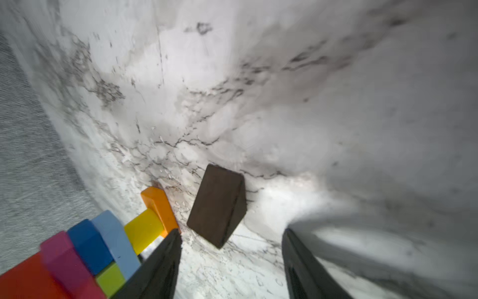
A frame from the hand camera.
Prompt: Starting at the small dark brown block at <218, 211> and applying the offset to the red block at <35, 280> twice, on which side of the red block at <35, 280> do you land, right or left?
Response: Left

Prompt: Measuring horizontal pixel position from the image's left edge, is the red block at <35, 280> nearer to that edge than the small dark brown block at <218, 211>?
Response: Yes

